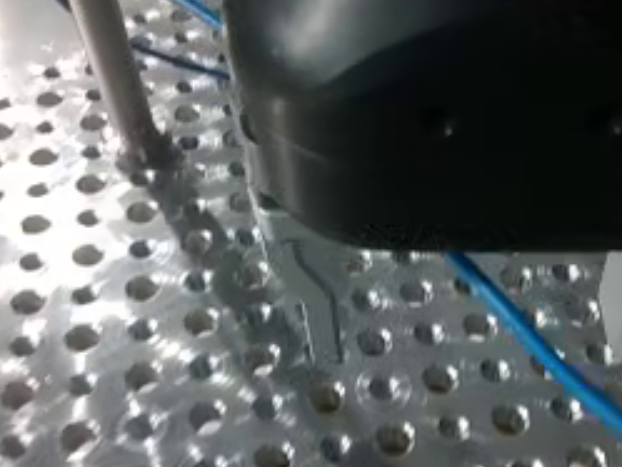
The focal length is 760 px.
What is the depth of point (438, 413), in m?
0.184
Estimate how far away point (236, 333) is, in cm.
19.6
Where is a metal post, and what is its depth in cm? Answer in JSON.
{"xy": [116, 73], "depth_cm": 20.6}
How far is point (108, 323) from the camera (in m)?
0.196
